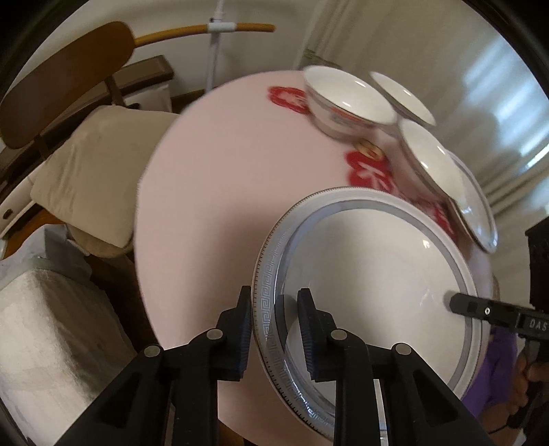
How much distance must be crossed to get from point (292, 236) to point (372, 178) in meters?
0.185

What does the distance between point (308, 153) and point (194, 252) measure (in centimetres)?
17.5

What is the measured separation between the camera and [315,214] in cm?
15.3

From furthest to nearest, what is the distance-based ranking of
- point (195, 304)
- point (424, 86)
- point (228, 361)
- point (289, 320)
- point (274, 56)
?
point (274, 56) > point (424, 86) > point (195, 304) > point (289, 320) > point (228, 361)

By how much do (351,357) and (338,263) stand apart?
0.103 m

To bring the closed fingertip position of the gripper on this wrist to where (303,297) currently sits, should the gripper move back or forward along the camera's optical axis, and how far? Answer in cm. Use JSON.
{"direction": "back", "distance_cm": 2.4}

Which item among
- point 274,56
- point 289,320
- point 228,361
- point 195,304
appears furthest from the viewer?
point 274,56

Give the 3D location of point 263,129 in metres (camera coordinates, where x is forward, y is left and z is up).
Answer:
(0.248, 0.011, 0.135)

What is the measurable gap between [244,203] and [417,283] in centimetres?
18.2

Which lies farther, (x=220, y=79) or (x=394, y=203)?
(x=220, y=79)

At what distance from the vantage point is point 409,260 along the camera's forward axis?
0.175m

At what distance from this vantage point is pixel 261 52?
1.163 meters

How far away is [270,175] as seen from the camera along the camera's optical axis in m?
0.225

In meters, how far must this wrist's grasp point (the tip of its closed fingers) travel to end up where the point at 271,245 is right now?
0.030

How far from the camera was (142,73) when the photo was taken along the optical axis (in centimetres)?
67.9

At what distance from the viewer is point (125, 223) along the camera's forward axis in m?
0.432

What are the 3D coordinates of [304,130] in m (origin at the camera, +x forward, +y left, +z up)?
(0.263, -0.042, 0.144)

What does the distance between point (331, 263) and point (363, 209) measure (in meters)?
0.054

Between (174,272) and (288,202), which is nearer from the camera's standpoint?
(174,272)

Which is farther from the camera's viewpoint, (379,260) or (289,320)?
(379,260)

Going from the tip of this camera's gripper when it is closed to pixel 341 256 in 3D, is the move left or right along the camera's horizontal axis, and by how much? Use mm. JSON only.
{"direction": "right", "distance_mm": 53}

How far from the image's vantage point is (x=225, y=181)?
0.690ft

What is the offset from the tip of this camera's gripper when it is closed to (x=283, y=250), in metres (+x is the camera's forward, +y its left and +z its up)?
(0.004, -0.007, 0.027)

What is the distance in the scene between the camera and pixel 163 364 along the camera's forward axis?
0.063 m

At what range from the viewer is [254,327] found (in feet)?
0.343

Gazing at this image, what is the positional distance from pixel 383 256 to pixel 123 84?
3.848ft

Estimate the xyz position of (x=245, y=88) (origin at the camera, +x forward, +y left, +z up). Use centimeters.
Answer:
(26.8, 4.1, 22.4)
